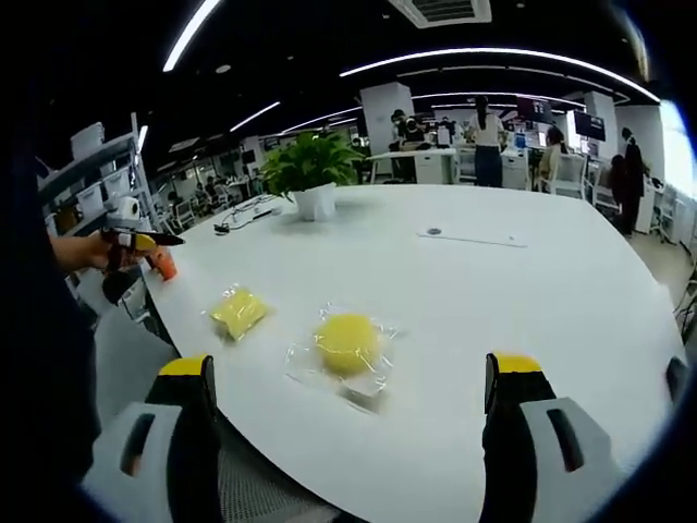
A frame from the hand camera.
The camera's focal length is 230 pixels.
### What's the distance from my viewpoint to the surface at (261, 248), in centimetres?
71.1 centimetres

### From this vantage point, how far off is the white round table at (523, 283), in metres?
0.329 metres

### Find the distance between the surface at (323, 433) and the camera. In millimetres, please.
194 millimetres

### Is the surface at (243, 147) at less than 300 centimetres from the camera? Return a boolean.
false

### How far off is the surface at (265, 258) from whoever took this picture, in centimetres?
63.2 centimetres

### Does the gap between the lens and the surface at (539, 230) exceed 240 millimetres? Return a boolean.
true

